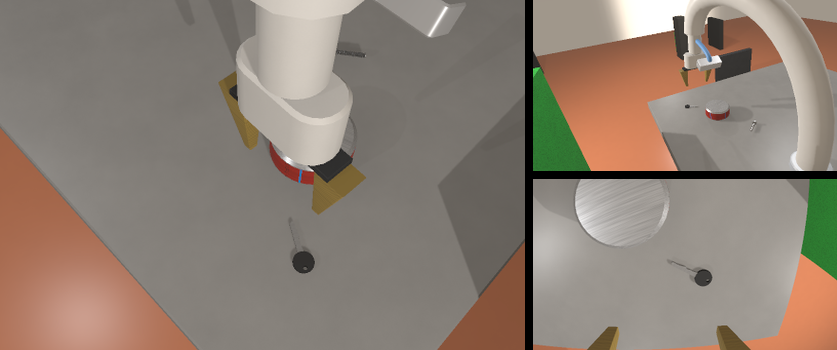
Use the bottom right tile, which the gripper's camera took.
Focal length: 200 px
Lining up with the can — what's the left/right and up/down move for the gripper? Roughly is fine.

Left 4 cm / up 8 cm.

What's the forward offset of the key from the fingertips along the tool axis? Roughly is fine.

~9 cm.

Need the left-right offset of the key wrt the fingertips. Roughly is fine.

Right 3 cm.

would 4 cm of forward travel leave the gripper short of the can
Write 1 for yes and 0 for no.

1

